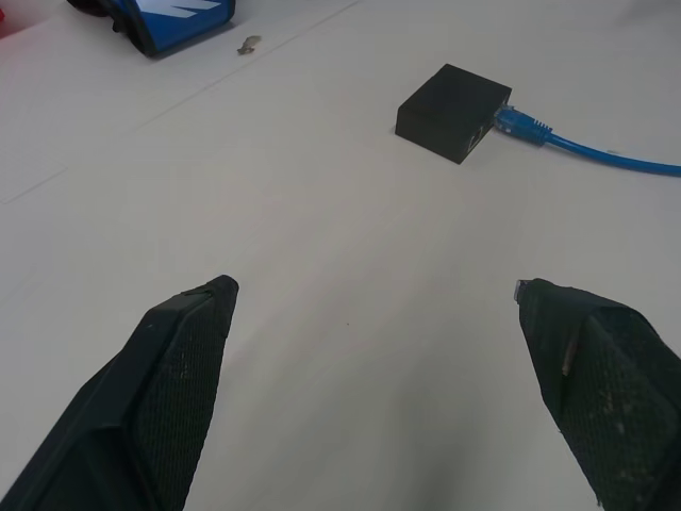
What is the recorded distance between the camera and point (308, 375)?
168 millimetres

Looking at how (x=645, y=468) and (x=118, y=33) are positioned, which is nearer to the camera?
(x=645, y=468)

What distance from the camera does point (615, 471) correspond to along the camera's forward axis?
0.066m

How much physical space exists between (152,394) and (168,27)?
30.9 cm

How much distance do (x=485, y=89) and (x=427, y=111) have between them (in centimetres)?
4.0

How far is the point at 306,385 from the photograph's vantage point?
0.165 m

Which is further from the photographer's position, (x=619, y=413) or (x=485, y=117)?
(x=485, y=117)

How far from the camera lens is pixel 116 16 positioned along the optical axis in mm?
285

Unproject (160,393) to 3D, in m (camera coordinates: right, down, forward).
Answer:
(-0.027, 0.021, 0.063)

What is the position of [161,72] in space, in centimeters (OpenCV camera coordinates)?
(-13.1, -13.5, 30.4)

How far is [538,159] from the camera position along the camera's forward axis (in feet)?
0.804

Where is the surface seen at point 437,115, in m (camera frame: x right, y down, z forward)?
(0.055, -0.081, 0.238)

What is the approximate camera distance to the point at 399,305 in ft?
0.614

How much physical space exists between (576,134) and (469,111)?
7.3 cm

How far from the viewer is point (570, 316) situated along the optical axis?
77 millimetres

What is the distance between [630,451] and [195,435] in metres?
0.072

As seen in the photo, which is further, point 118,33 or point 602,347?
point 118,33

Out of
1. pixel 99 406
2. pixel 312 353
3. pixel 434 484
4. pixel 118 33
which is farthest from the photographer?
pixel 118 33

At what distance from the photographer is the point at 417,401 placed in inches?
6.17

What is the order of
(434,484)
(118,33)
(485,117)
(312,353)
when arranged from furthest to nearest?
(118,33), (485,117), (312,353), (434,484)

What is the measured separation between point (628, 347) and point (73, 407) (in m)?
0.085

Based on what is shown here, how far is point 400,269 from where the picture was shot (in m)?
0.200
